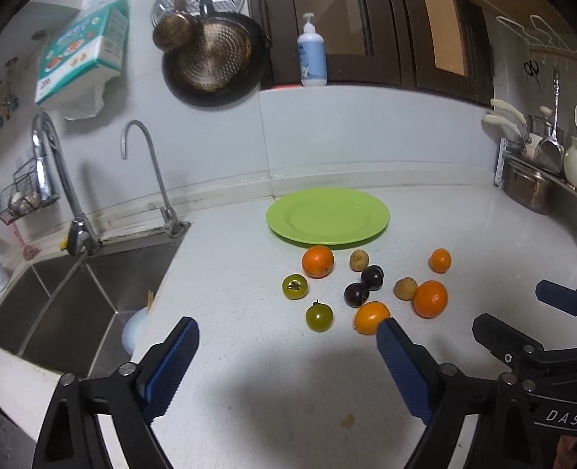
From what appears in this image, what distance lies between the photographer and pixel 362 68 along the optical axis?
48.2cm

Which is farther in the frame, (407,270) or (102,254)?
(102,254)

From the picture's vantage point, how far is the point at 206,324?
0.251 meters

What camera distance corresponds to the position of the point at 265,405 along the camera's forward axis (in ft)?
0.544

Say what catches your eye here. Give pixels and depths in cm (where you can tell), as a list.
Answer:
- steel sink (67, 301)
- empty green plate (328, 217): 43.2 cm

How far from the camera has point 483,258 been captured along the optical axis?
0.293 meters

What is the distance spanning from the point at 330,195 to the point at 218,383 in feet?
1.350

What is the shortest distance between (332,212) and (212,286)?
0.840ft

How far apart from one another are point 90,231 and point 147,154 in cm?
24.8

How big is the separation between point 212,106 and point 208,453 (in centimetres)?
56.2

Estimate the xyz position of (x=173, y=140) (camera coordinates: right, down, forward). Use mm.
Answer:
(-260, -219, 479)

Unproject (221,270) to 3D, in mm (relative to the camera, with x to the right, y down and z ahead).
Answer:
(-97, 51, 339)

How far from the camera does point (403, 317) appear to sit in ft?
0.756

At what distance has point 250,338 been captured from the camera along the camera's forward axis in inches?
9.13

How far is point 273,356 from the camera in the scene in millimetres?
211

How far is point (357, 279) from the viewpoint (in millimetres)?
292

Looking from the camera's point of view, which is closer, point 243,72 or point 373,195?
point 243,72

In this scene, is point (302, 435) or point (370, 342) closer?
point (302, 435)
